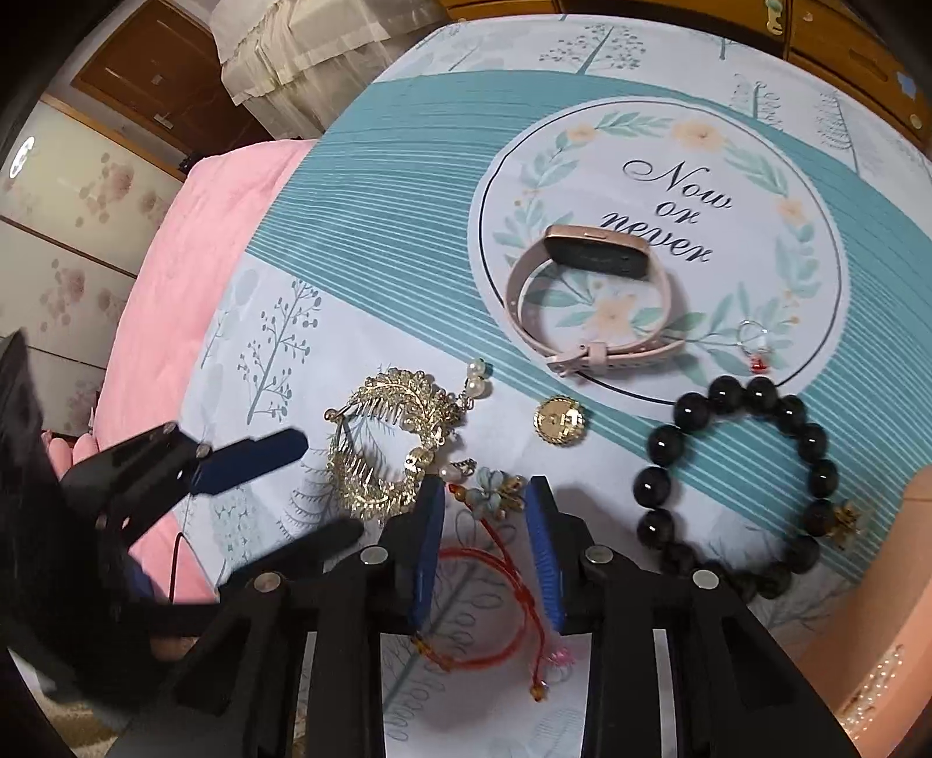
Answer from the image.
(1) For this image, determine the depth of the tree-print cloth. I need it in inches. Round it. Reply in plain English.
Solution: Somewhere near 8 in.
(2) From the camera, how far is the pink watch, in inches? Round it. Reply in plain English.
Solution: Depth: 6 in.
(3) Estimate the distance between the camera and the round gold brooch. I need it in inches. Round it. Reply in plain English.
Solution: That's 5 in.
(4) Please determine how far apart the pink watch at (589, 297) and the round gold brooch at (558, 420) are. I need it in inches. Round it. Reply in plain English.
Solution: About 2 in.
